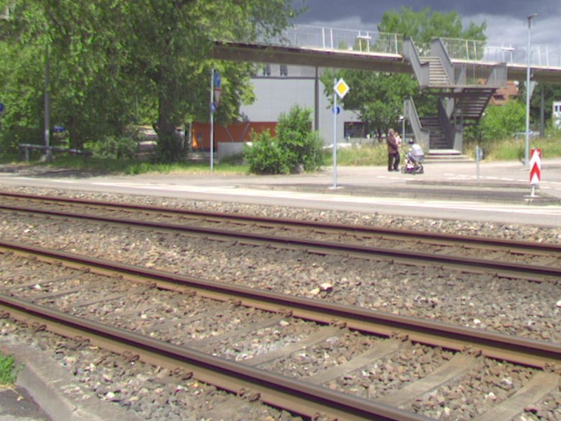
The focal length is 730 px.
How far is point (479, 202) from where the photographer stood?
16096 mm

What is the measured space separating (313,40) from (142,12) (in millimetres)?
11293

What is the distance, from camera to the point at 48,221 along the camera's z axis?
13.7 m

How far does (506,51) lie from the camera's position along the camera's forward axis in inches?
1502

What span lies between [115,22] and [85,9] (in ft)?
7.21

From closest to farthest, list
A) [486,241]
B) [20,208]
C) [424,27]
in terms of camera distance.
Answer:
[486,241]
[20,208]
[424,27]

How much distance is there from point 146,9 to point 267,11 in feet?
16.3

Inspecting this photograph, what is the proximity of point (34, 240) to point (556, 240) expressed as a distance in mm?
7478

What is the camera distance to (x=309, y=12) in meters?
32.8

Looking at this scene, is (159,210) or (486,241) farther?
(159,210)

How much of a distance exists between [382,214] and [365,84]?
50416 millimetres

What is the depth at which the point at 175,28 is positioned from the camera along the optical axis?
103 feet

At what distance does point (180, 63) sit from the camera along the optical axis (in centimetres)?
3088

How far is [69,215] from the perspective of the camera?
1338cm

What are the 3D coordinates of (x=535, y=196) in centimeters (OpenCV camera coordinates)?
(600, -31, 1677)

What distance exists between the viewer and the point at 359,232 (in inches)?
411

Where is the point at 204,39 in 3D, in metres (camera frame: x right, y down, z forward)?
(-3.41, -7.46, 32.60)

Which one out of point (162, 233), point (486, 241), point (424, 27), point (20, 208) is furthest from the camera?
point (424, 27)

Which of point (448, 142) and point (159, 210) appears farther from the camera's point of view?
point (448, 142)

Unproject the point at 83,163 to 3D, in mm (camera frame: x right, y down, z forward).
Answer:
(-9755, -2363, 37335)

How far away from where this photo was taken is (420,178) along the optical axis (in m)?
27.0

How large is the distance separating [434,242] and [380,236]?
0.86m
